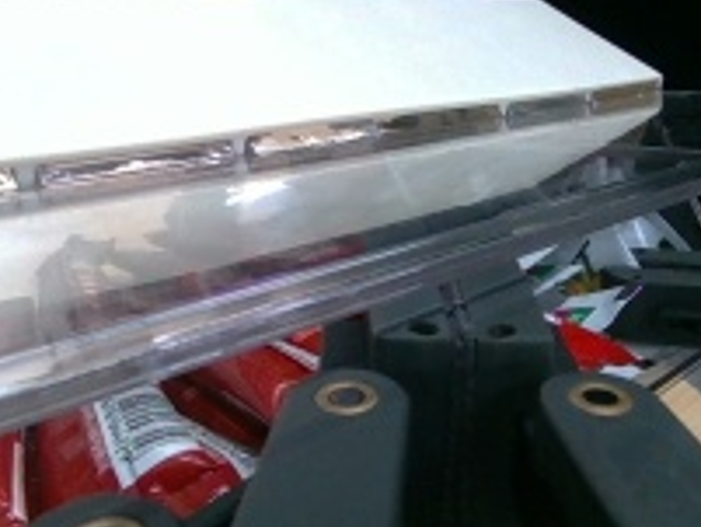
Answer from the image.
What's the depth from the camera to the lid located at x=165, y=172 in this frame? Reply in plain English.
The distance from the camera to the lid located at x=165, y=172 is 15.3 cm.
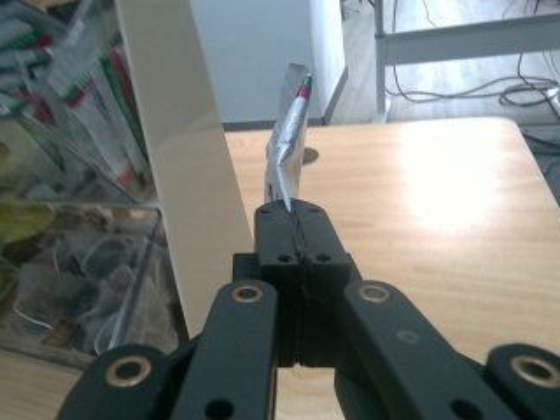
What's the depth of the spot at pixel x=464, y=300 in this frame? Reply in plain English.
The distance from the camera to the spot at pixel x=464, y=300 is 28.4 cm.
